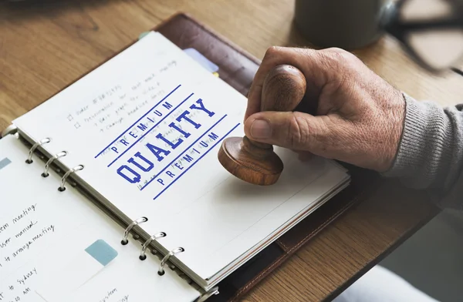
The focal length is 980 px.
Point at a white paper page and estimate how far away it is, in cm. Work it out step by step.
Position in the image: (171, 152)
Opposite edges: (69, 88), (280, 224)
Span in pixels = √((280 - 69)² + (224 - 88)²) = 251 px
True span ≈ 18.2 cm
Distance = focal length · true span / span in pixels = 980 · 18.2 / 251 = 71.1 cm
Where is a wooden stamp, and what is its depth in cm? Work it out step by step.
Position in the image: (258, 152)
Opposite edges: (241, 179), (292, 66)
Span in pixels = √((292 - 241)² + (179 - 66)²) = 124 px
True span ≈ 8.6 cm
Distance = focal length · true span / span in pixels = 980 · 8.6 / 124 = 68.0 cm
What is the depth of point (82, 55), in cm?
81.3
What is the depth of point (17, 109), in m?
0.77
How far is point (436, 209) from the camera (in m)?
0.71
